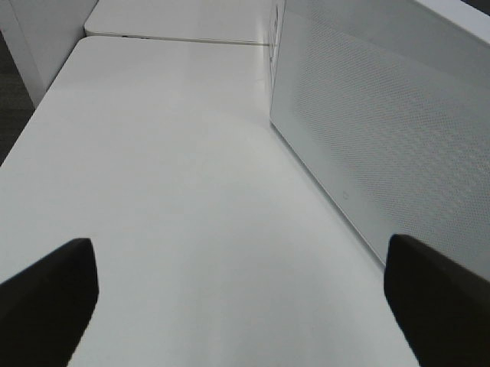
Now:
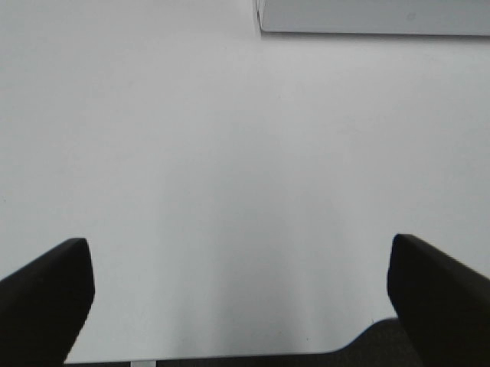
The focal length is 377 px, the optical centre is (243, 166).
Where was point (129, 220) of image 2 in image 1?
[153, 279]
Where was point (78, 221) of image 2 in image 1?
[108, 277]
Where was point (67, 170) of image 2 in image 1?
[104, 232]
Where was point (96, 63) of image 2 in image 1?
[139, 146]
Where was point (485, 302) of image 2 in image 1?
on the gripper
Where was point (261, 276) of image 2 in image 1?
[273, 340]
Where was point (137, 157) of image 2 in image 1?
[166, 223]
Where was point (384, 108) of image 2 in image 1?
hidden
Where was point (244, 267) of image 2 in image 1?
[257, 330]
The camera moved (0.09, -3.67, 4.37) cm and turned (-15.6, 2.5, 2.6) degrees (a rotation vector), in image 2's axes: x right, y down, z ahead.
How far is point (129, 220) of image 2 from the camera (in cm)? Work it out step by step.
In image 1: (153, 279)
Lens distortion: small
Without the rotation = (153, 279) rotated by (15.6, -2.5, -2.6) degrees = (142, 178)
Disparity in y = 178 - 220 = -42 px
Pixels from centre = 178 - 166 = 12 px
Depth = (focal length · move down - pixels from centre · move ahead) / disparity = (377 · (-3.67) - 12 · 4.37) / (-42) = (-1383.59 - 52.44) / (-42) = -1436.03 / (-42) = 34.2 cm
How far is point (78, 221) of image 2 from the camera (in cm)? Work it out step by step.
In image 1: (108, 277)
Lens distortion: small
Without the rotation = (108, 277) rotated by (15.6, -2.5, -2.6) degrees = (98, 178)
Disparity in y = 178 - 221 = -43 px
Pixels from centre = 178 - 166 = 12 px
Depth = (focal length · move down - pixels from centre · move ahead) / disparity = (377 · (-3.67) - 12 · 4.37) / (-43) = (-1383.59 - 52.44) / (-43) = -1436.03 / (-43) = 33.4 cm
